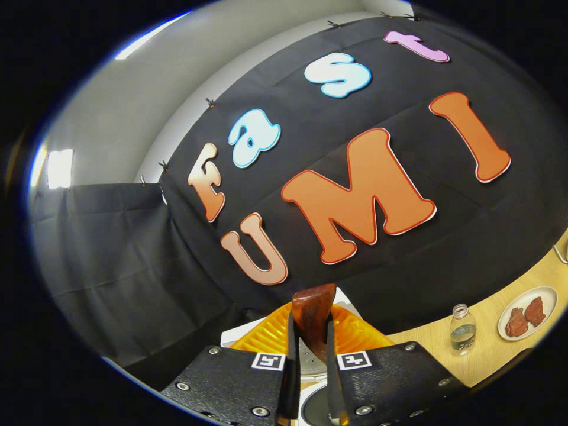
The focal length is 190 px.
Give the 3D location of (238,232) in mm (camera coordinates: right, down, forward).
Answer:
(-175, 81, 708)

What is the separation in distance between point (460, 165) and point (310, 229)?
1.524 feet

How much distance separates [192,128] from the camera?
805mm

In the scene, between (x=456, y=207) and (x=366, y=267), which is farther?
(x=366, y=267)

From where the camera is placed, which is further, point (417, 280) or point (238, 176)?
point (238, 176)

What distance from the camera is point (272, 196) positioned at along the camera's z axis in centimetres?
59.0

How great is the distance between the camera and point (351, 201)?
46.0cm

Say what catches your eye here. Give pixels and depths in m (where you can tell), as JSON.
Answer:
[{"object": "reddish-brown spoon handle", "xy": [313, 322], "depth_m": 0.092}, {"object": "bottle", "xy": [462, 331]}, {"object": "plate", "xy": [525, 313]}]

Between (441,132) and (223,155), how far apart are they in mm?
734

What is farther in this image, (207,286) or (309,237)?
(207,286)

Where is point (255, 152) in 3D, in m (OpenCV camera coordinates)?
(-0.100, -0.227, 0.609)

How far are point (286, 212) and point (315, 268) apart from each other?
0.214 meters

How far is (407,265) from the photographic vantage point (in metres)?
0.411

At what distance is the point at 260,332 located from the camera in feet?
0.279

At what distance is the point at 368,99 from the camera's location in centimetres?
39.4

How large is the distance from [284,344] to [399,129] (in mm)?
516

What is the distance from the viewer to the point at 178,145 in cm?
88.0

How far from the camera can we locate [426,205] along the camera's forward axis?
366 millimetres
